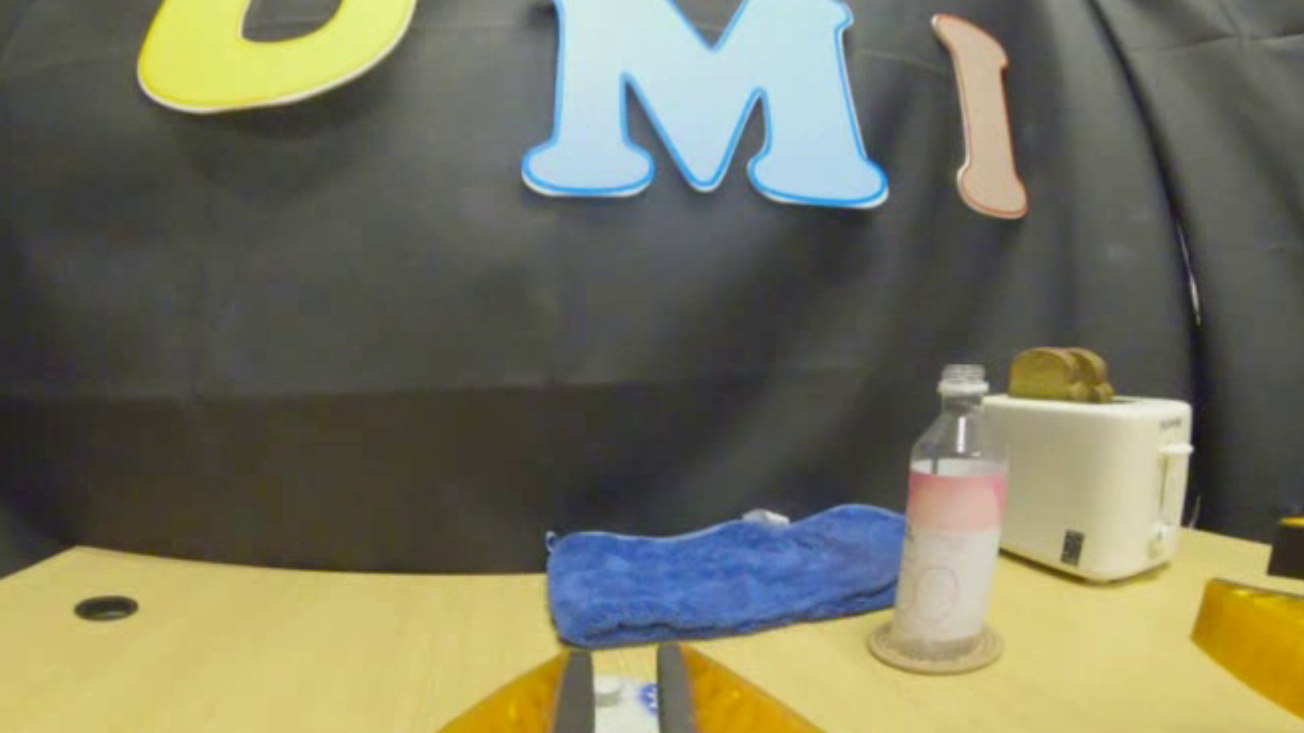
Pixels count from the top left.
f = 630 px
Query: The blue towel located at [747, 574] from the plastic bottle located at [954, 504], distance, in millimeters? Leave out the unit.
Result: 200
